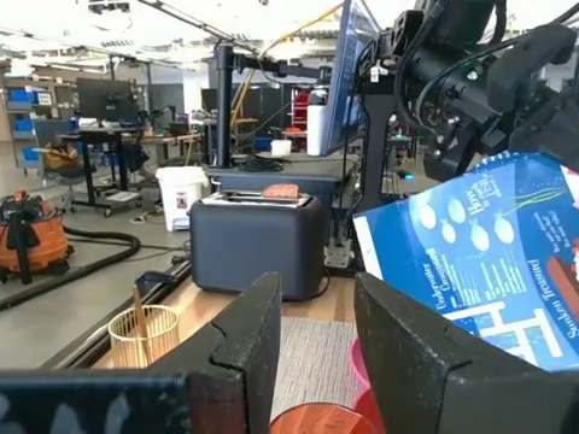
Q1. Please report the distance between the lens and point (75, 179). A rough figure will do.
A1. 463 cm

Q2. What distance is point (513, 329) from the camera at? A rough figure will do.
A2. 29 cm

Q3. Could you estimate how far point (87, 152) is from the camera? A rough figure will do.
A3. 431 cm

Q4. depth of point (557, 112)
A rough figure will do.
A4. 31 cm

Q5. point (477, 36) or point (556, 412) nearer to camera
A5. point (556, 412)

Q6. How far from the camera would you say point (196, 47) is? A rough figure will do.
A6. 511 cm

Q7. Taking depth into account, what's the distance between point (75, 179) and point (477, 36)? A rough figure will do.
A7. 509 cm

